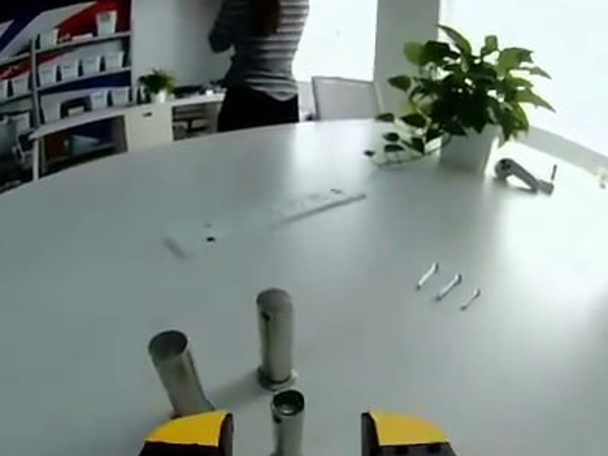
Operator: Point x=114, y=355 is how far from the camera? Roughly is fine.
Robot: 0.2 m
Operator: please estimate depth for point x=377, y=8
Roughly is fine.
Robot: 2.4 m
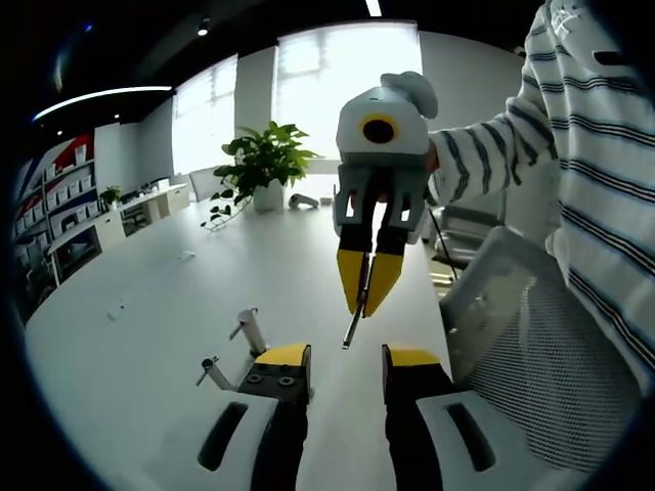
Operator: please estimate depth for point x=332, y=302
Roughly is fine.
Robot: 0.3 m
